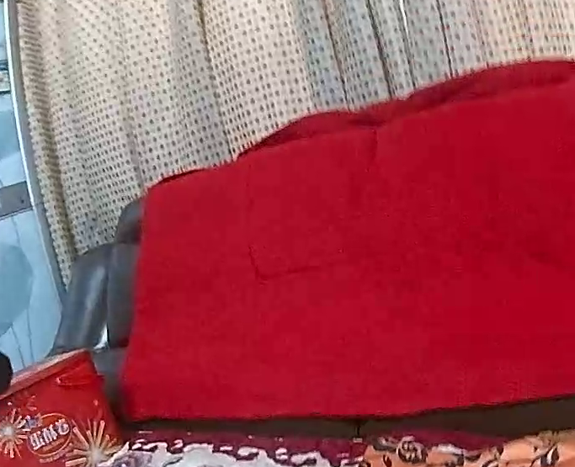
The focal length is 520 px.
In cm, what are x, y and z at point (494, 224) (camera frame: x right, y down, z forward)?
(31.6, -2.2, 75.8)

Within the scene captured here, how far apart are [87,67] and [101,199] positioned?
42.7 centimetres

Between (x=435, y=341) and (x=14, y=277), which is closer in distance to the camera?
(x=435, y=341)

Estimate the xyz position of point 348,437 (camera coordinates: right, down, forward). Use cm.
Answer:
(9.1, 31.4, 75.5)

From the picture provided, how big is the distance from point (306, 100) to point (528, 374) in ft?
2.855

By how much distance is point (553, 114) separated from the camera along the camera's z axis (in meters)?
0.760

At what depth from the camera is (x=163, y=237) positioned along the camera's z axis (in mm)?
1182

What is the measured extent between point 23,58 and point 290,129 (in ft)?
3.675

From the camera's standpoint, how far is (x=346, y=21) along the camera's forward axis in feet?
3.801

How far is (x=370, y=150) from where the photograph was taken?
964 millimetres

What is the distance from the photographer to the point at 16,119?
1587mm

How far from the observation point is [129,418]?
3.378ft

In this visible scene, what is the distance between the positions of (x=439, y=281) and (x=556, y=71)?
1.658 feet

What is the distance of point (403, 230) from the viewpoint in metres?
0.844

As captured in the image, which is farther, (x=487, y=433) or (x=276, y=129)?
(x=276, y=129)

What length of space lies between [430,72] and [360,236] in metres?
0.464

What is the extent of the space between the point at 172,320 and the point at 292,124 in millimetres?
526

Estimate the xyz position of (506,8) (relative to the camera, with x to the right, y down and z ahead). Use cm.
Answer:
(45.5, -53.0, 102.0)

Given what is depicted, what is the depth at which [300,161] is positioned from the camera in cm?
103.7

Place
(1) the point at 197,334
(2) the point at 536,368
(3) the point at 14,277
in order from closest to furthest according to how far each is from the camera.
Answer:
(2) the point at 536,368
(1) the point at 197,334
(3) the point at 14,277

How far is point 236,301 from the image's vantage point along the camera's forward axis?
994mm

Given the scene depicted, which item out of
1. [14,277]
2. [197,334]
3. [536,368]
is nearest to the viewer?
[536,368]

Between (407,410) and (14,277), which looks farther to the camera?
(14,277)
